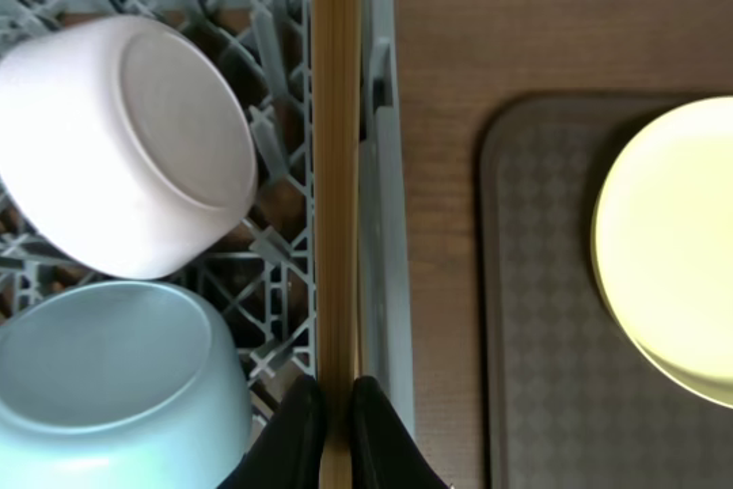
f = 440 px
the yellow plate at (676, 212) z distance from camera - 27 cm
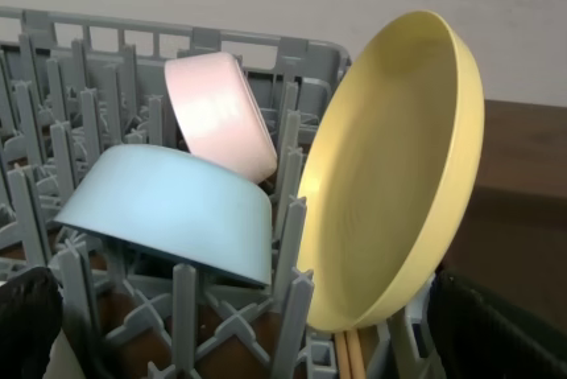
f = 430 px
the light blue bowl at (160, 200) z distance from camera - 19 cm
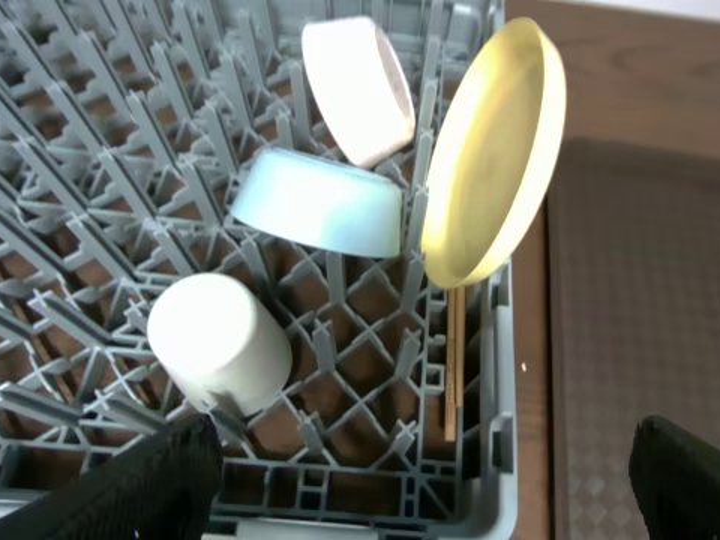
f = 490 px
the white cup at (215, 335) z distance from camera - 26 cm
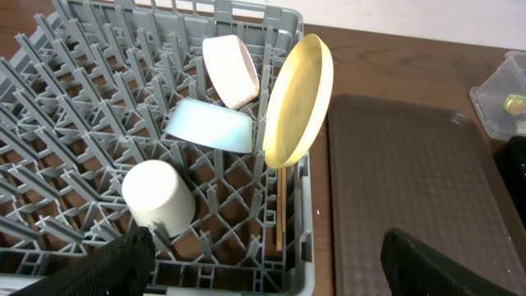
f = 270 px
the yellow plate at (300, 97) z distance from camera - 39 cm
